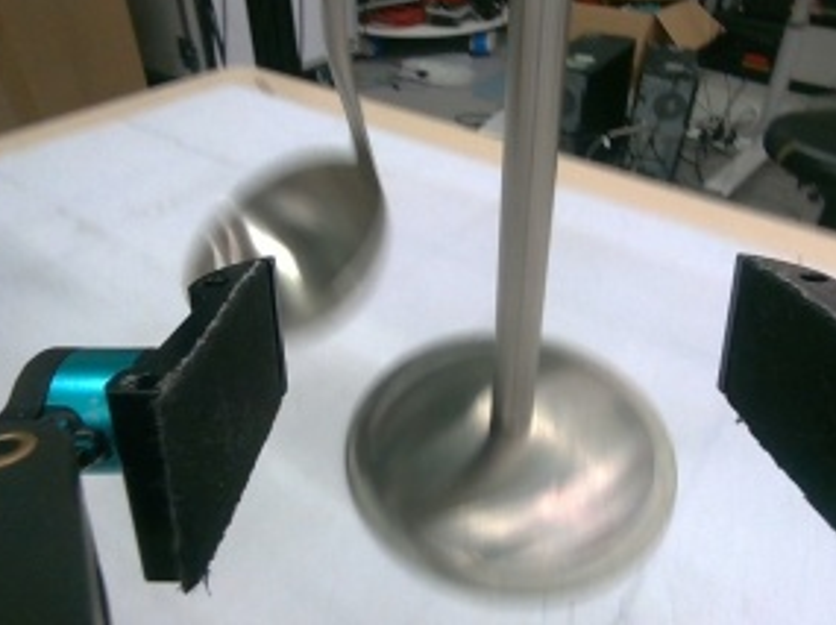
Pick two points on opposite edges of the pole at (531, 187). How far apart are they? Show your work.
Real size ≈ 1.7 cm
Opposite edges: (503, 186), (553, 188)
Apparent size = √((553 - 503)² + (188 - 186)²) = 50 px
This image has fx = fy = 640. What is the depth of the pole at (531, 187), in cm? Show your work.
Depth = focal length × real size / apparent size = 640 × 1.7 / 50 = 21.8 cm
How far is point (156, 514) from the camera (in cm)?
6.7
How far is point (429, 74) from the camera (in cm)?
279.6
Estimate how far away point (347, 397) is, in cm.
31.8
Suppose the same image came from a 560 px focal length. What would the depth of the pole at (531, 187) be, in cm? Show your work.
Depth = focal length × real size / apparent size = 560 × 1.7 / 50 = 19.0 cm
